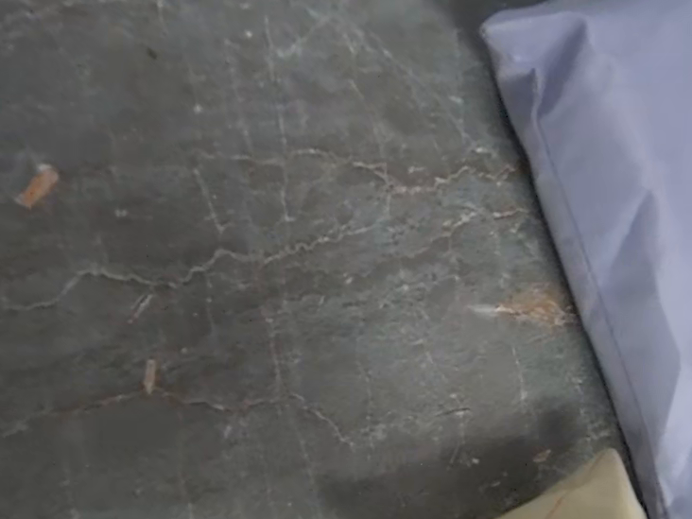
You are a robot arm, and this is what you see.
Q1. The point at 427,92 and the point at 243,143: which one is nearer to the camera?
A1. the point at 243,143

Q2. Give me the depth of the point at 661,179. Report lengths in meters. A rough figure will do.
A2. 0.15 meters

Q3. Roughly how far is the point at 427,92 from the point at 79,514 in the actual scene? Report lengths in meters. A rough figure will do.
A3. 0.12 meters

Q4. Report the depth value at the point at 572,241. Report lengths in meters. A rough figure will do.
A4. 0.17 meters

Q5. If I'm looking through this camera, how far away is the point at 30,284? Report lengths in meters. A rough figure will do.
A5. 0.11 meters

